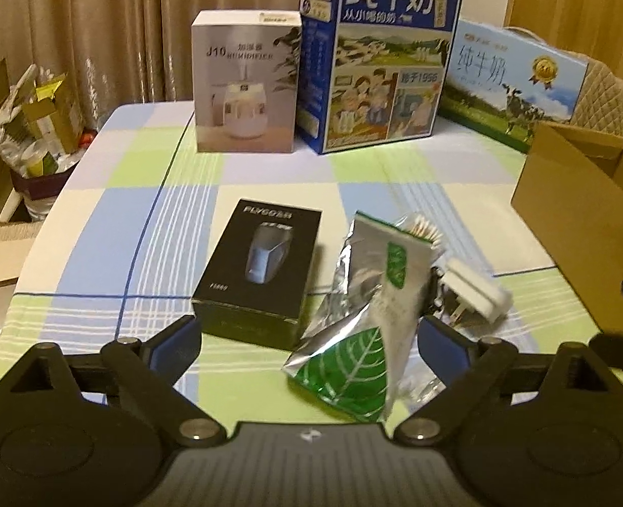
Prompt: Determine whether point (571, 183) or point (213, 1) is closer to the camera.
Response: point (571, 183)

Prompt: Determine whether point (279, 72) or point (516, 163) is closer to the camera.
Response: point (279, 72)

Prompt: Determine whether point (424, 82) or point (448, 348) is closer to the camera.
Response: point (448, 348)

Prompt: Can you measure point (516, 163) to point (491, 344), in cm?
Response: 58.3 cm

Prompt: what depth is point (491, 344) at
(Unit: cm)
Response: 9.7 cm

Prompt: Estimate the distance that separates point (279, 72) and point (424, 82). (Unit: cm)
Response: 23.2 cm

